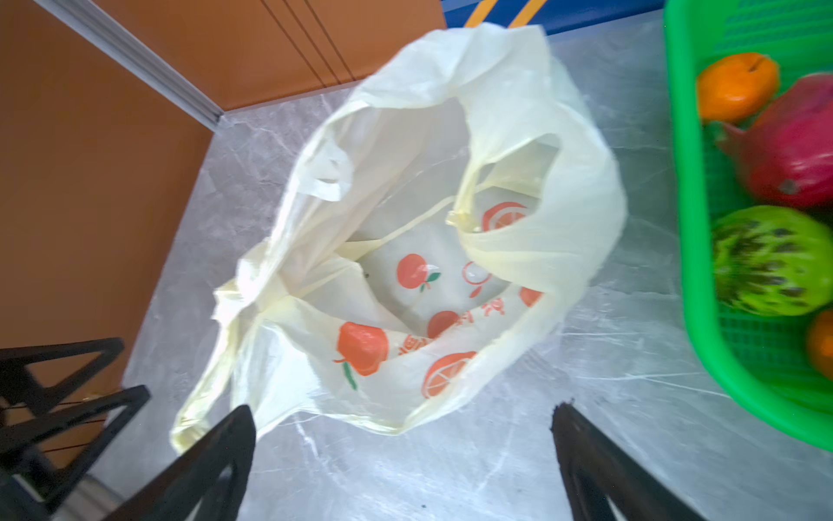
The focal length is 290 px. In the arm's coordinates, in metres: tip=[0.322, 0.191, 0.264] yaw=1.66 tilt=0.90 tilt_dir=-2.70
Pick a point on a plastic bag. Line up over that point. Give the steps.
Plastic bag: at (428, 216)
Spot straight below the gripper: (477, 392)
Gap right in the image ≈ -0.071 m
Gap up in the image ≈ 0.199 m
Image right, in the arm's axes = (cos(yaw), sin(yaw)) = (cos(1.66), sin(1.66)) = (-0.089, 0.996)
Image up, in the arm's axes = (-sin(yaw), cos(yaw)) = (-0.996, -0.089)
Move = gap right × image right + gap up × image up = -0.071 × (-0.089, 0.996) + 0.199 × (-0.996, -0.089) = (-0.192, -0.088) m
New position = tip + move = (0.322, 0.191) + (-0.192, -0.088) = (0.130, 0.103) m
Distance to move = √((-0.192)² + (-0.088)²) = 0.211 m
Lined up to begin with (within 0.02 m)? 0.211 ≥ 0.02, so no
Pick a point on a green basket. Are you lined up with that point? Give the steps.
Green basket: at (690, 216)
Spot straight below the gripper: (477, 392)
Gap right in the image ≈ 0.156 m
Gap up in the image ≈ 0.109 m
Image right, in the arm's axes = (cos(yaw), sin(yaw)) = (cos(1.66), sin(1.66)) = (-0.089, 0.996)
Image up, in the arm's axes = (-sin(yaw), cos(yaw)) = (-0.996, -0.089)
Move = gap right × image right + gap up × image up = 0.156 × (-0.089, 0.996) + 0.109 × (-0.996, -0.089) = (-0.122, 0.146) m
New position = tip + move = (0.322, 0.191) + (-0.122, 0.146) = (0.200, 0.337) m
Distance to move = √((-0.122)² + 0.146²) = 0.190 m
Lined up (within 0.02 m)? 0.190 ≥ 0.02, so no
